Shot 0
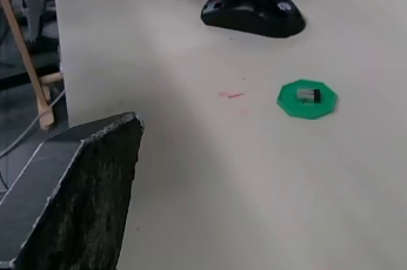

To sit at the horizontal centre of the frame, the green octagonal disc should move left.
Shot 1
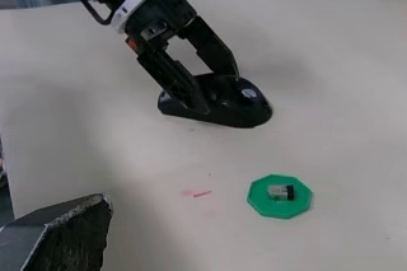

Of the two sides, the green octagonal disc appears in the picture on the right.
